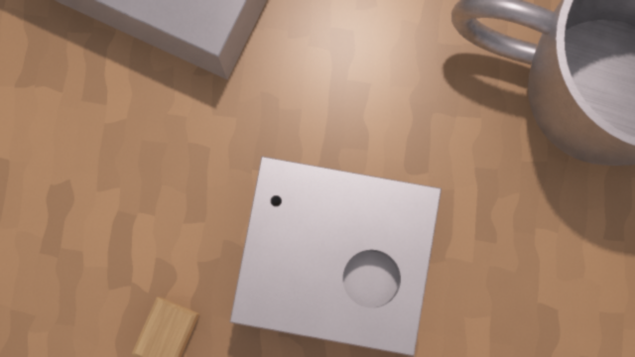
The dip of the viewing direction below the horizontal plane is 82 degrees.
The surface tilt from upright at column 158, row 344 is 90 degrees.
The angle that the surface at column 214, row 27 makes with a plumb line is 90 degrees.
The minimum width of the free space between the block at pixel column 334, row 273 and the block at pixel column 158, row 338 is 1.7 centimetres.
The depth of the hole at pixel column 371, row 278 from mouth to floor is 1.3 centimetres.
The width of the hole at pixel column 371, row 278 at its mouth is 2.5 centimetres.
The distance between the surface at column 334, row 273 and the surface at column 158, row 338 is 8.5 centimetres.
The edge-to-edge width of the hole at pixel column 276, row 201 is 0.5 centimetres.
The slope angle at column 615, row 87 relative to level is 0 degrees.
